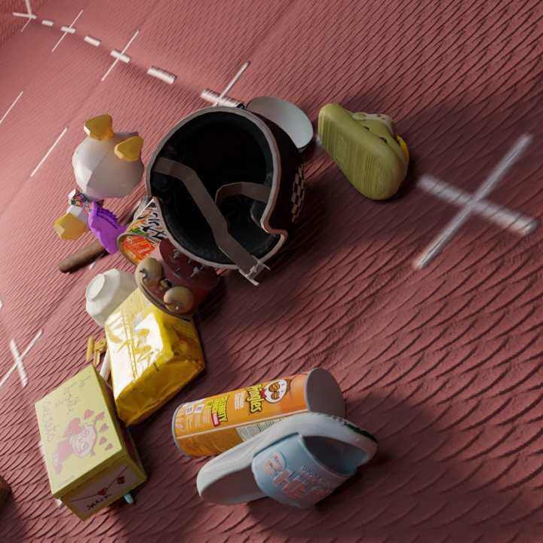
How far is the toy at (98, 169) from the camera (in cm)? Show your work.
Opposite edges: (107, 114), (73, 240)
True span across the line of sight ≈ 26.5 cm
Span in pixels = √((107 − 73)² + (240 − 114)²) = 131 px
Focal length ≈ 690 px
Depth = focal length × true span / span in pixels = 690 × 26.5 / 131 = 139.6 cm
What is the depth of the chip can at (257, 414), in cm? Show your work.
Opposite edges: (172, 437), (341, 391)
True span across the line of sight ≈ 21.5 cm
Span in pixels = √((341 − 172)² + (437 − 391)²) = 175 px
Depth = focal length × true span / span in pixels = 690 × 21.5 / 175 = 84.8 cm
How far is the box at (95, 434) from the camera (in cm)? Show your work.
Opposite edges: (58, 386), (111, 504)
True span across the line of sight ≈ 19.7 cm
Span in pixels = √((111 − 58)² + (504 − 386)²) = 129 px
Depth = focal length × true span / span in pixels = 690 × 19.7 / 129 = 105.4 cm
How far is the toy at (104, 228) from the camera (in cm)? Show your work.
Opposite edges: (92, 202), (114, 254)
True span across the line of sight ≈ 10.7 cm
Span in pixels = √((114 − 92)² + (254 − 202)²) = 56 px
Depth = focal length × true span / span in pixels = 690 × 10.7 / 56 = 131.8 cm
